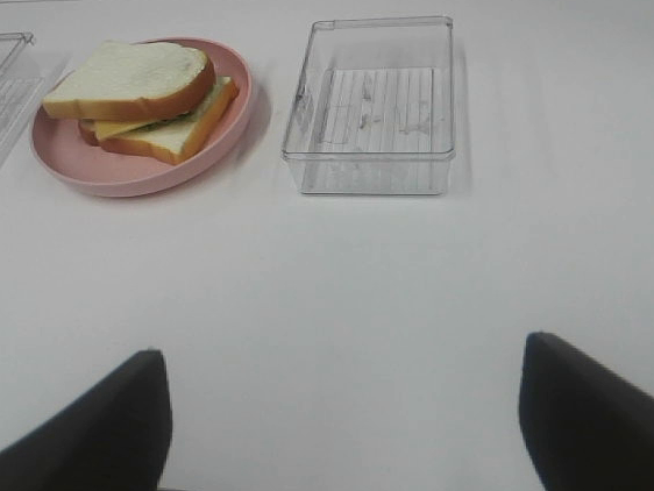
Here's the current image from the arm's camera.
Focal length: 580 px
In terms of distance to the camera, which is greater: point (140, 410) or point (489, 448)? Answer in JSON. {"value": "point (489, 448)"}
what depth is point (427, 468) at
(Unit: millimeters) Answer in JSON. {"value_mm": 337}
Determine whether point (25, 472) or point (591, 277) is closer to the camera. Answer in JSON. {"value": "point (25, 472)"}
How far are point (140, 410) and point (591, 277) from each other, in millimeters? Answer in JSON. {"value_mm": 369}
What's the distance from my viewpoint to point (248, 236), in millimeters? Answer in JSON. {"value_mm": 463}
